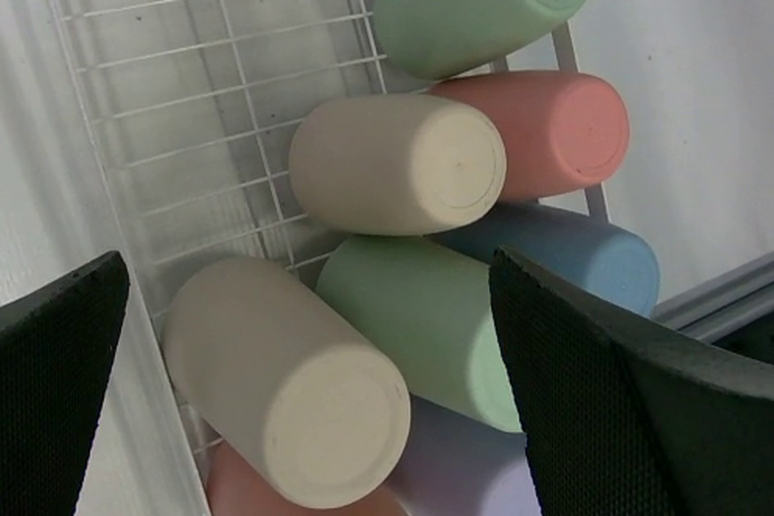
Any idea how wide the beige cup at <275, 370> is (mm)?
64 millimetres
What distance separates the beige cup at <275, 370> from the camera (mm)?
217 millimetres
